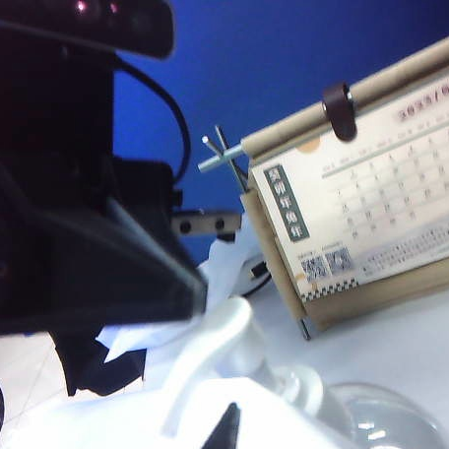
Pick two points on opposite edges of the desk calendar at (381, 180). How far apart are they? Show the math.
True size ~ 11.3 cm
Opposite edges: (357, 117), (414, 267)
Apparent size = sqrt((414 - 357)**2 + (267 - 117)**2) = 160 px
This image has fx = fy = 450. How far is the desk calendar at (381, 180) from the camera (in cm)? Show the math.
Depth = focal length * true size / apparent size = 450 * 11.3 / 160 = 31.8 cm
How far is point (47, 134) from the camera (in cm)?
16.9
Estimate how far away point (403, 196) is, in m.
0.31
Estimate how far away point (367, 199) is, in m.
0.32
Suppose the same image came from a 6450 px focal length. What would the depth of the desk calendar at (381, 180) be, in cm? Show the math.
Depth = focal length * true size / apparent size = 6450 * 11.3 / 160 = 455.5 cm
